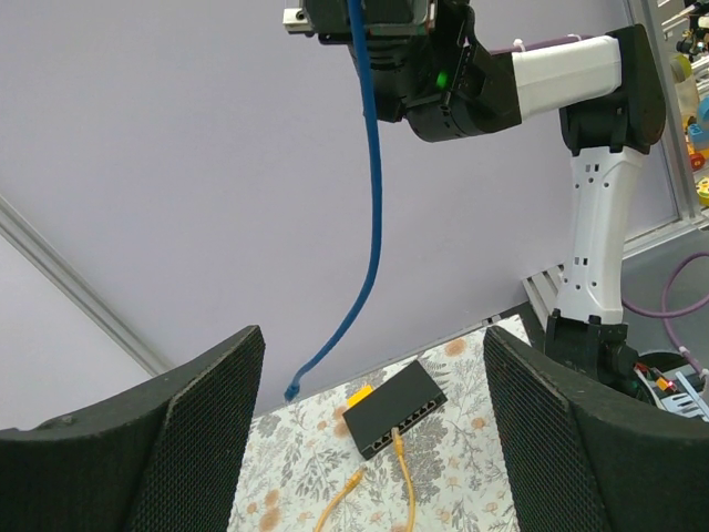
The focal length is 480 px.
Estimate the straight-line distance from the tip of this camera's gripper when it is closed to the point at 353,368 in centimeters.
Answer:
86.9

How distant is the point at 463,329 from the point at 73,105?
0.759m

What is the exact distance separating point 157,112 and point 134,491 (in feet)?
2.549

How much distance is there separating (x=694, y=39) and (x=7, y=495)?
1384 mm

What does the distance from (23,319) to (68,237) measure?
0.155 m

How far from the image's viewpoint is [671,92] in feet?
2.195

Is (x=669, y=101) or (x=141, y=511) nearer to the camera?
(x=141, y=511)

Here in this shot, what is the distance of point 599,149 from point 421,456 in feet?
1.562

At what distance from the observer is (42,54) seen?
71.5cm

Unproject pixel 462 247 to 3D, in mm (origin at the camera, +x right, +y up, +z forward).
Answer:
(195, 33, 848)

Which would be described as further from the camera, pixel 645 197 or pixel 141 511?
pixel 645 197

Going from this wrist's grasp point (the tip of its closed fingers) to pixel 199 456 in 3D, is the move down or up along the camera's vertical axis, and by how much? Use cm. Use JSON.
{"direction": "down", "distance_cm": 1.9}

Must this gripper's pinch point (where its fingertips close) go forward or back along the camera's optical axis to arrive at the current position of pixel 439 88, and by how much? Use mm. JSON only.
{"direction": "forward", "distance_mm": 196}

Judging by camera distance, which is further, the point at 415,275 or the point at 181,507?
the point at 415,275

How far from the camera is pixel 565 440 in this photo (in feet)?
0.276

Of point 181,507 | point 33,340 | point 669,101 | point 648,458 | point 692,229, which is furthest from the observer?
point 33,340

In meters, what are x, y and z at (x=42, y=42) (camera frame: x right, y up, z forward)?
(-0.446, 0.320, 0.707)

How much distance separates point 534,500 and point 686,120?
1.003 m

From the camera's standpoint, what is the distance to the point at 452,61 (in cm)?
33.9

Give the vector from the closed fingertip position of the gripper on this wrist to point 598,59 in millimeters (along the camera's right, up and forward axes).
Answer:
(227, 218, 291)

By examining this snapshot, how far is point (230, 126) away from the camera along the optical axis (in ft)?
2.485

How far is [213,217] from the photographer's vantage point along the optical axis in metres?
0.837

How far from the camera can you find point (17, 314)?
0.802 meters

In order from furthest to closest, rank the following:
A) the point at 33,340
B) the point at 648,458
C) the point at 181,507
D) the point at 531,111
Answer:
1. the point at 33,340
2. the point at 531,111
3. the point at 181,507
4. the point at 648,458

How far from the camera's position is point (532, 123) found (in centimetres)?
73.5

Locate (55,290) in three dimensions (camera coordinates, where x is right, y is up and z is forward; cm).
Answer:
(-53.9, -4.5, 88.8)

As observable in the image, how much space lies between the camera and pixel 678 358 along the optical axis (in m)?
0.580
